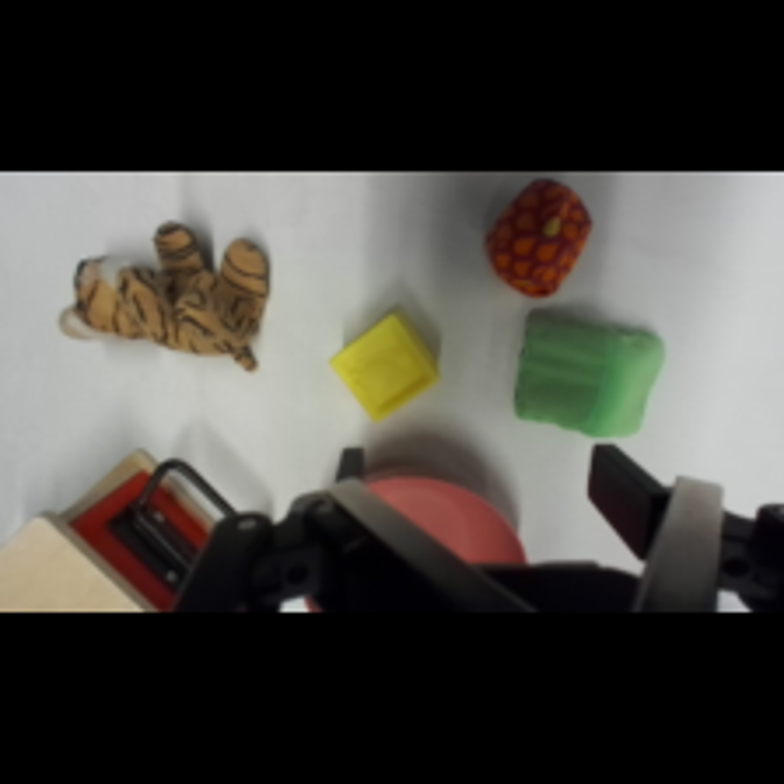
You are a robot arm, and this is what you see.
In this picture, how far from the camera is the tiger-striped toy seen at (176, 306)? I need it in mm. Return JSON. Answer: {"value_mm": 255}
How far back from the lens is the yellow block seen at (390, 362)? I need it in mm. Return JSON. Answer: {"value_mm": 290}
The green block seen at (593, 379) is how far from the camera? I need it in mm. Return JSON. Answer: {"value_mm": 287}
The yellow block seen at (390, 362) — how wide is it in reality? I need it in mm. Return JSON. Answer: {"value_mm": 58}
